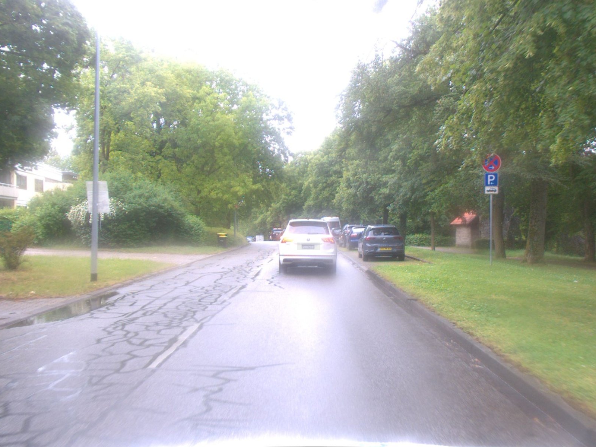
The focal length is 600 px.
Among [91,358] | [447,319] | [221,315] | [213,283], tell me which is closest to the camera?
[91,358]

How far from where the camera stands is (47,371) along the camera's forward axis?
666 cm

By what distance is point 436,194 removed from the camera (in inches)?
1373

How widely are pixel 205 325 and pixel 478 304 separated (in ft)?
14.4

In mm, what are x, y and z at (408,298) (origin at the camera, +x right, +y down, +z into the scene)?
(2189, 1428, 11890)

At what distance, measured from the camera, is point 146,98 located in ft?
125

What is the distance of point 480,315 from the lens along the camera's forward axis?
345 inches

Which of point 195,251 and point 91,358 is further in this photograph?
point 195,251

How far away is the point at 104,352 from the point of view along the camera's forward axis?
754cm

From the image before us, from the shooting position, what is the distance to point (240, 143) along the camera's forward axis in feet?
146

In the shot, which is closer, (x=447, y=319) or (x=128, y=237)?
(x=447, y=319)

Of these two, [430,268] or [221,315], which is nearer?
[221,315]

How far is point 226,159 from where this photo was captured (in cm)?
4360

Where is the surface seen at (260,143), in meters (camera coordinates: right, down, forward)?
(-2.84, -5.70, 45.04)

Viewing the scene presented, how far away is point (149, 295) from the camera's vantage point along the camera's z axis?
14.1m

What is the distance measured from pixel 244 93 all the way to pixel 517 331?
41.7 metres

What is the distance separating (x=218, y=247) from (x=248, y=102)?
1146 cm

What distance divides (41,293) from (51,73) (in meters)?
7.77

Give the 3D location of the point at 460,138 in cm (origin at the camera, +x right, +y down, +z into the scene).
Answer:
(301, -151, 1107)

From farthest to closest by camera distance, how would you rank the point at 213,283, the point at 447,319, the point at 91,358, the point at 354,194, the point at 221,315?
the point at 354,194, the point at 213,283, the point at 221,315, the point at 447,319, the point at 91,358

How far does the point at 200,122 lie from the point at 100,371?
38.0 metres

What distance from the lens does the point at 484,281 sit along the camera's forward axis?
1469 cm

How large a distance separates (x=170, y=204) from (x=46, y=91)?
2054 centimetres
